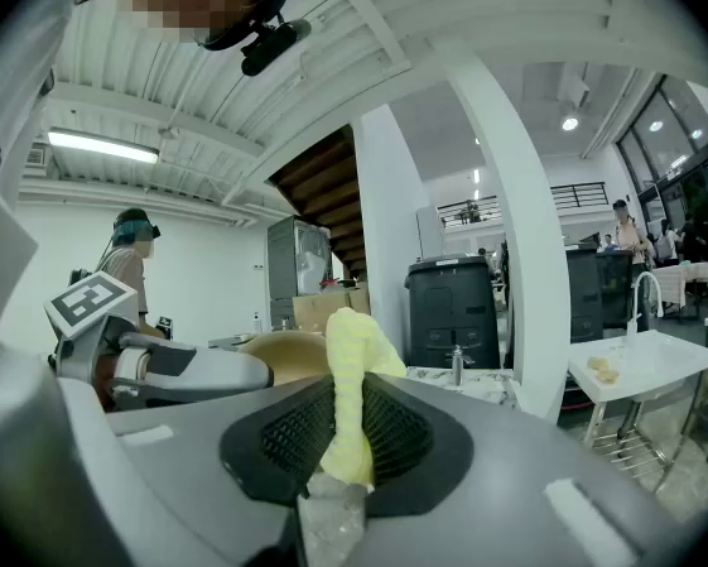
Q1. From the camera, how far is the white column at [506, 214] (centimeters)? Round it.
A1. The depth is 72 cm.

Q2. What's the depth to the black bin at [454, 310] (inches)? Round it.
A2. Looks like 43 in.

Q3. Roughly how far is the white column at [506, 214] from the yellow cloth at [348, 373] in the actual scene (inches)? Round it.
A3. The distance is about 40 in.

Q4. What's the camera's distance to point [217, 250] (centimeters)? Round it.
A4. The depth is 278 cm.

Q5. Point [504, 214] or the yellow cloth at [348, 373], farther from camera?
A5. Point [504, 214], it's more distant.

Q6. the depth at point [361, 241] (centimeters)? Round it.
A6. Roughly 289 cm from the viewpoint.

